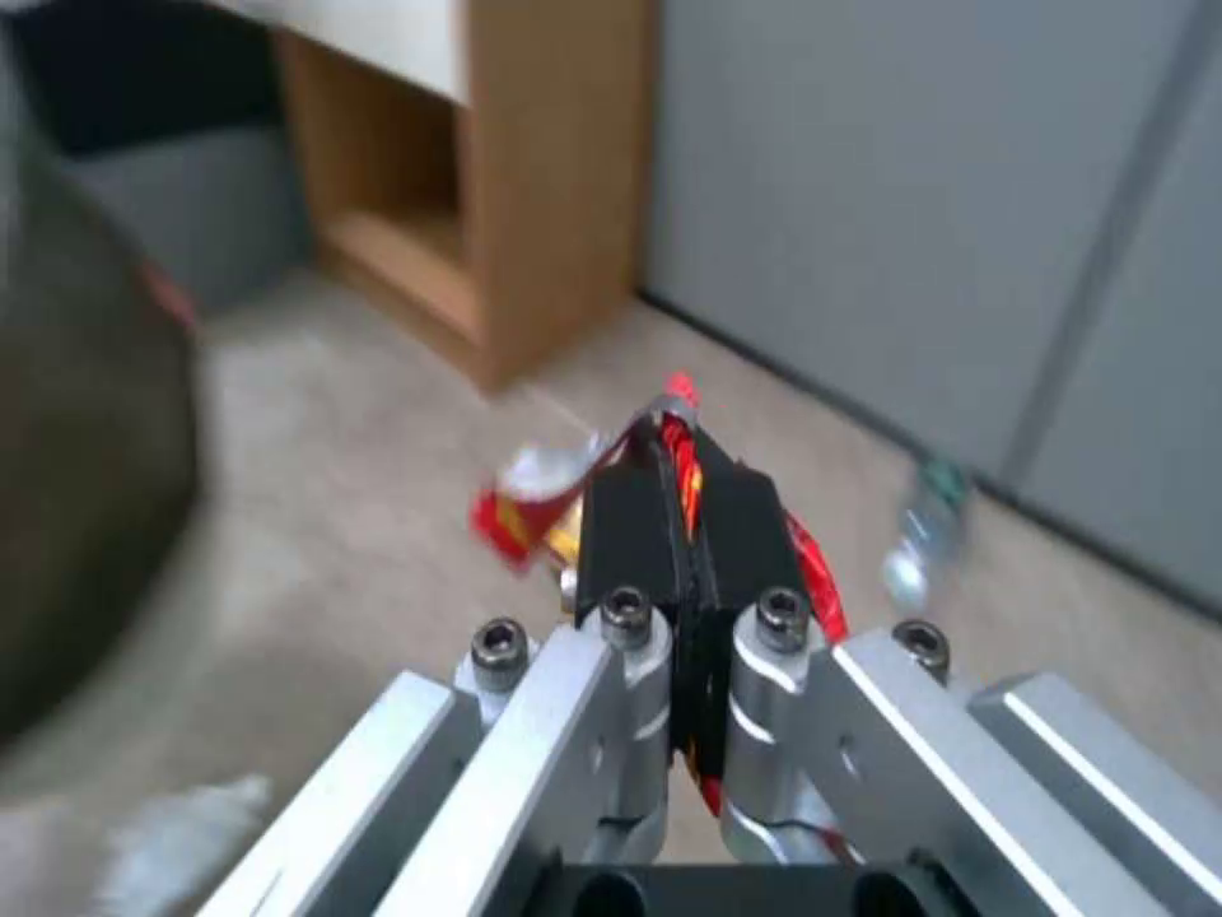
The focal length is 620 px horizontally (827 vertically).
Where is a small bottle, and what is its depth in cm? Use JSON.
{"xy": [931, 520], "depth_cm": 66.2}
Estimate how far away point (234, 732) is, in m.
0.490
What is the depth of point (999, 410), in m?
0.714
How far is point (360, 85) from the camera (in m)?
0.918
